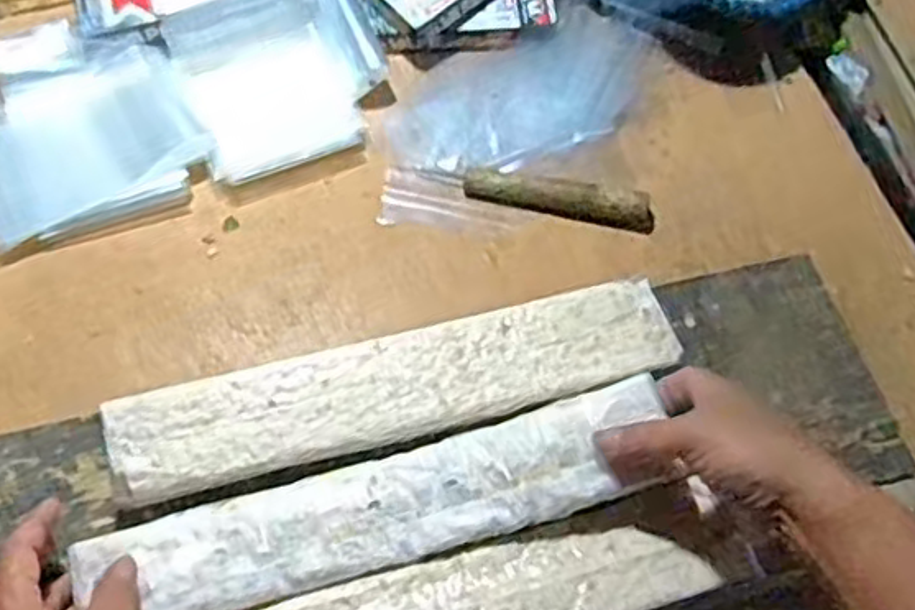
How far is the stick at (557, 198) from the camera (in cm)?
73.7
